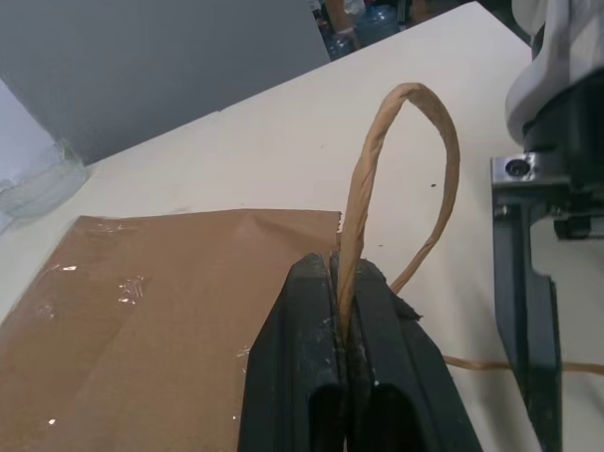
In the comparison between pixel x=442, y=23 and pixel x=552, y=215, the closer to the camera is pixel x=552, y=215.
From the camera's viewpoint, the farther of pixel x=129, y=400 and pixel x=517, y=323 is pixel x=129, y=400.
The camera sees pixel x=599, y=385 at a depth of 145 millimetres.
Pixel x=507, y=338 has a depth from the camera of 118 millimetres.
The straight-line distance between pixel x=442, y=23 and pixel x=552, y=215 is 462 millimetres.
The z-distance from the camera to pixel x=571, y=229 is 138 millimetres.
